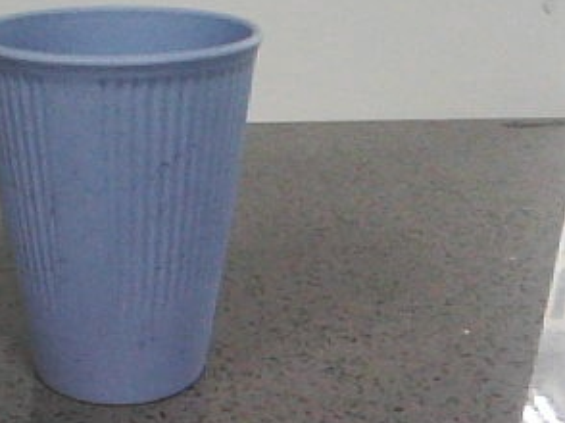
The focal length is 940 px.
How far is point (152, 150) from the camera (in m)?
0.24
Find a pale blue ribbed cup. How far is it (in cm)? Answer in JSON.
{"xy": [114, 106], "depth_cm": 23.0}
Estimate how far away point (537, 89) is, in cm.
56.1
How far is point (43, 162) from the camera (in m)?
0.24
